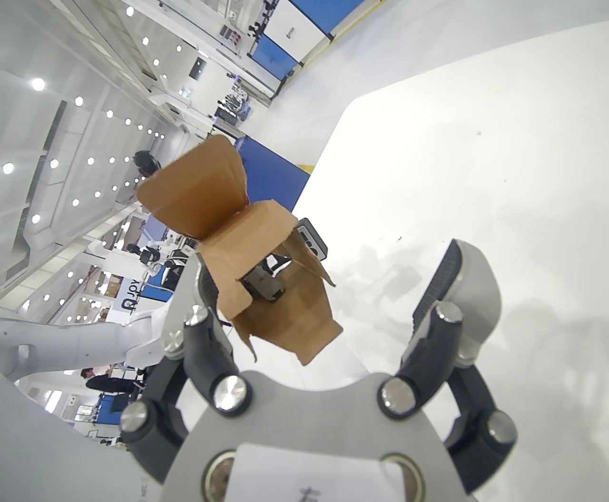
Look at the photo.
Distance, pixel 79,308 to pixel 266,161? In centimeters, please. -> Estimated: 623 cm.
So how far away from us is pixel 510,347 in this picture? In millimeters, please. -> 234 mm, roughly.
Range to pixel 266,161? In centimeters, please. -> Estimated at 156 cm.
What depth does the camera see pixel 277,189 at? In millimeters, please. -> Roughly 1646 mm.
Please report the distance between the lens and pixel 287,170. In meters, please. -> Estimated at 1.64 m.
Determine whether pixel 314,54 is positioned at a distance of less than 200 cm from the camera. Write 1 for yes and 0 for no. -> 0
